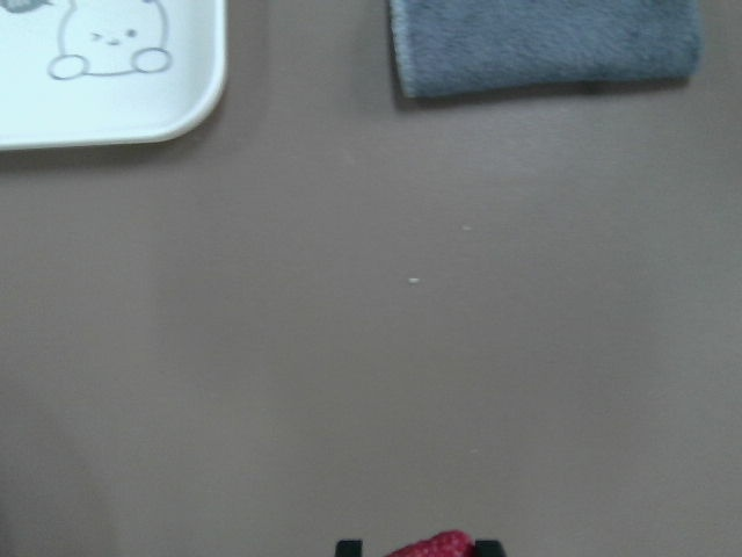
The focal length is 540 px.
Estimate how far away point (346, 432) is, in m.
0.23
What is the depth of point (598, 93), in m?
0.23
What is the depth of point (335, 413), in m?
0.23
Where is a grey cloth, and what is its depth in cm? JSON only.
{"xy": [545, 40], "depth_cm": 21.7}
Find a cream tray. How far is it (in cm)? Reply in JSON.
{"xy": [106, 70], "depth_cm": 25.2}
